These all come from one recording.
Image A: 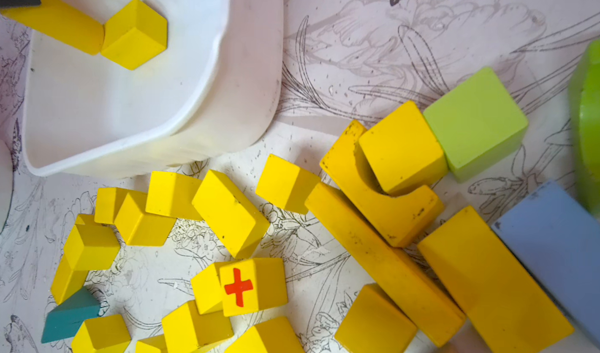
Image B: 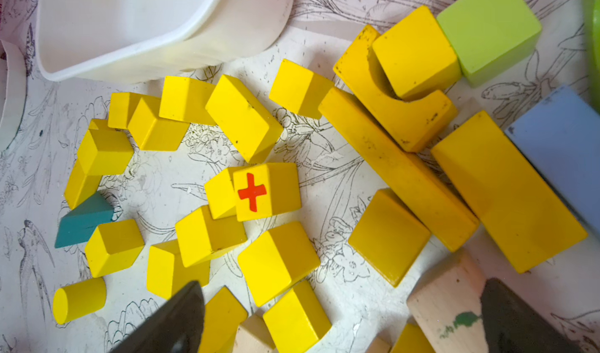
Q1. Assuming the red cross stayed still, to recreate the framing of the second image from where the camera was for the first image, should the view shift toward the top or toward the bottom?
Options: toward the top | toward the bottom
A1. toward the bottom

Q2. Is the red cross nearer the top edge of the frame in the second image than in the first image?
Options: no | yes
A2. yes

